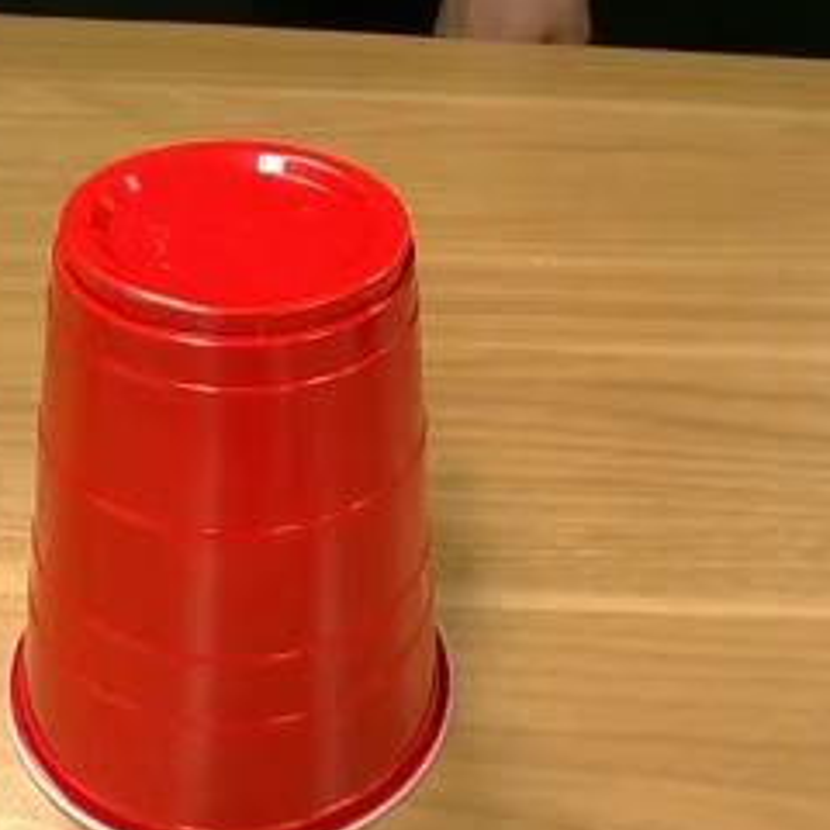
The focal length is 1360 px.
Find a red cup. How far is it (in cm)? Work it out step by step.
Location: (233, 676)
Endpoints: (39, 501), (423, 501)
Span in the image = 423 - 39 = 384 px
Actual span ≈ 7.0 cm
Distance from the camera = focal length × actual span / span in the image = 1360 × 7.0 / 384 = 24.8 cm
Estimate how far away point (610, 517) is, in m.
0.350
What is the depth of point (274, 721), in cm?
24.8
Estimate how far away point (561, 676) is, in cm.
30.3
